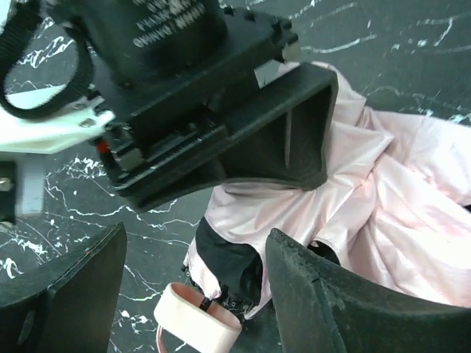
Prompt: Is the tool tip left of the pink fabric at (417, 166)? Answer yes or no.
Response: yes

